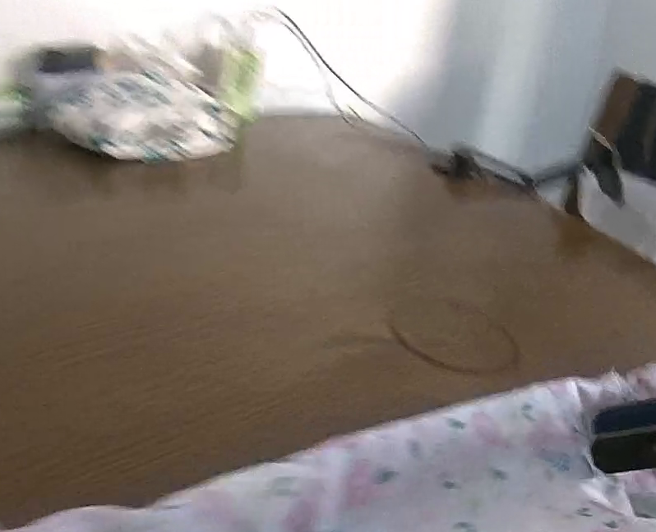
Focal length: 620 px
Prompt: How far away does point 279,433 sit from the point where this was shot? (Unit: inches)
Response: 9.9

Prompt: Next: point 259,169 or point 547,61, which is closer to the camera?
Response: point 259,169

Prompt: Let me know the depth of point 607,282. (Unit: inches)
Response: 19.2

